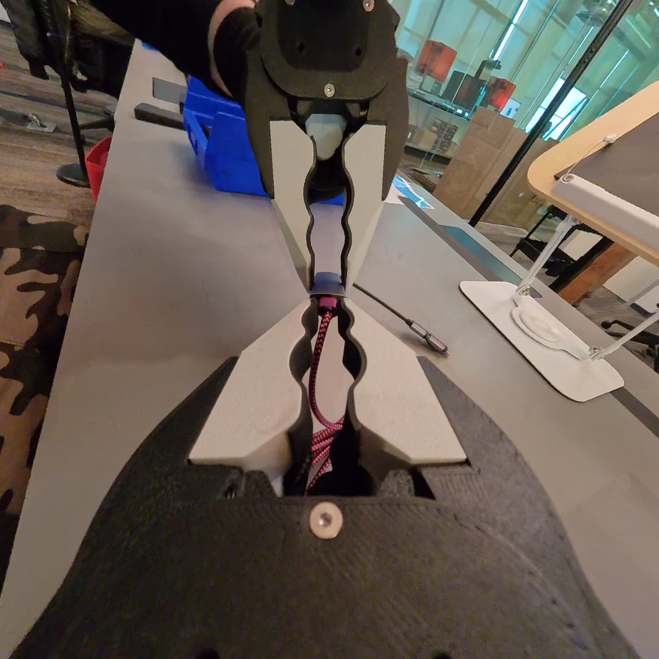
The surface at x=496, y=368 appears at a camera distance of 33.3 centimetres.
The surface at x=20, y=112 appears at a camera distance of 184.3 centimetres.
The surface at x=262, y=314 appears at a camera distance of 27.6 centimetres.
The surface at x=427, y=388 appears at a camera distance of 8.2 centimetres.
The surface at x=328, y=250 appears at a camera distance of 40.5 centimetres.
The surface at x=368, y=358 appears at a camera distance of 9.4 centimetres.
